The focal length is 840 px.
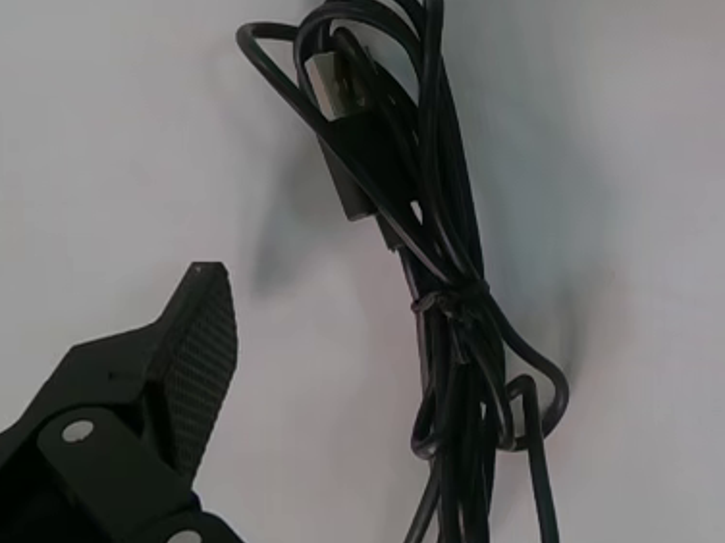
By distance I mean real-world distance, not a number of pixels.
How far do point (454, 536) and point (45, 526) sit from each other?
0.273 ft

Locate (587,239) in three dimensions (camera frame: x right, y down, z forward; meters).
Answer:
(0.051, -0.007, 0.185)

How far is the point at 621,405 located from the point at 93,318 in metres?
0.12

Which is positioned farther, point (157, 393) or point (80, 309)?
point (80, 309)

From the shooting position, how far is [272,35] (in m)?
0.17

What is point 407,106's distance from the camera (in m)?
0.16

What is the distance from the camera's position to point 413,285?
159 mm

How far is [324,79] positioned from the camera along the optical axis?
15.3 cm

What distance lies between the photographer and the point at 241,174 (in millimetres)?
171

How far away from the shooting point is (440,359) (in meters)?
0.16

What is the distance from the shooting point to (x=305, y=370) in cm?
17.6

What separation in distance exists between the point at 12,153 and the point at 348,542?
0.10 meters

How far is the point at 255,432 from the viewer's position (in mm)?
175

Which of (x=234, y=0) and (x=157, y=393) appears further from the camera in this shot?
(x=234, y=0)

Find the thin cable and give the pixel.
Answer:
(427, 232)

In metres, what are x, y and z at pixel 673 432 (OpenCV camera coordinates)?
(0.073, 0.038, 0.193)

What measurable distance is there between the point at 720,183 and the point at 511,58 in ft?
0.19

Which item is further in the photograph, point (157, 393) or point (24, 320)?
point (24, 320)
